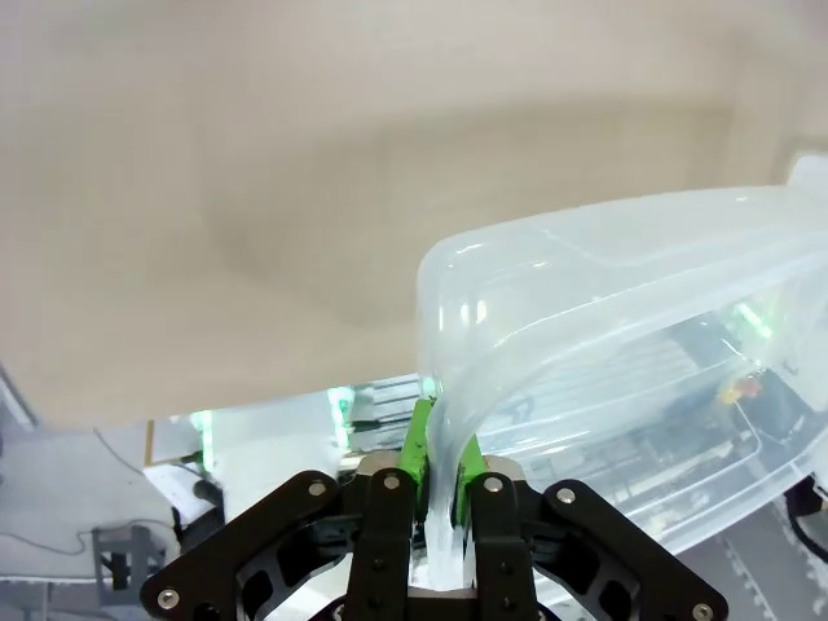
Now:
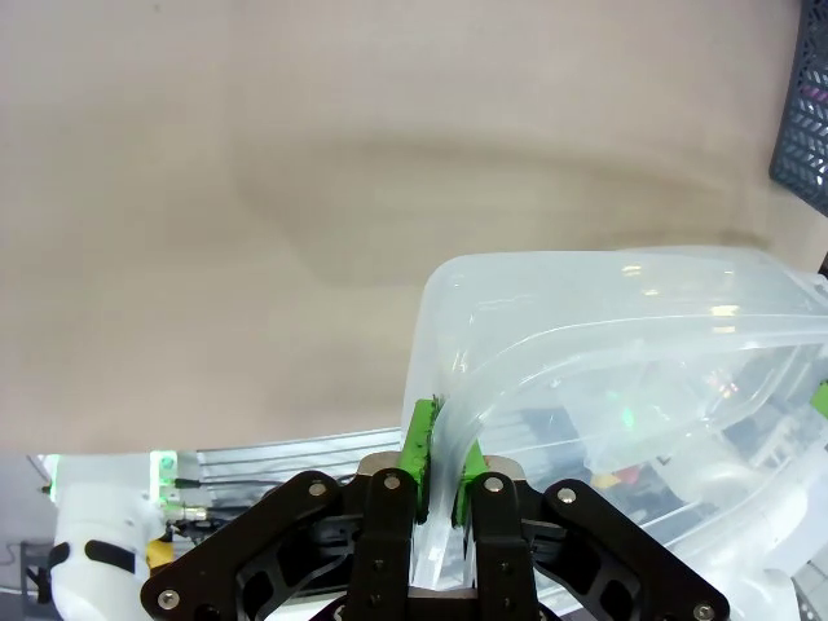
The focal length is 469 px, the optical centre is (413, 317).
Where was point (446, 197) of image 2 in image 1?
[715, 88]
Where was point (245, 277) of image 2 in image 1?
[557, 151]
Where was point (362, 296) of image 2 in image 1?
[646, 179]
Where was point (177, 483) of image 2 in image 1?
[355, 426]
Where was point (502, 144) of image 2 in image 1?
[749, 47]
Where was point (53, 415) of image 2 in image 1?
[274, 345]
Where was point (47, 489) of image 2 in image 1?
[198, 457]
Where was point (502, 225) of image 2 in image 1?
[743, 119]
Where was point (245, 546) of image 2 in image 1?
on the gripper
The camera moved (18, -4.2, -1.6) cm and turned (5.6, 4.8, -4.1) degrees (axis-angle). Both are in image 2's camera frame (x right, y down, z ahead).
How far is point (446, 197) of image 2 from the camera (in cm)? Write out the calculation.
Match in image 1: (715, 88)
Lens distortion: too large to triangulate
Estimated depth ≈ 30.3 cm
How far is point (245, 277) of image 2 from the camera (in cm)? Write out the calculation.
Match in image 1: (557, 151)
Lens distortion: too large to triangulate
Estimated depth ≈ 29.2 cm
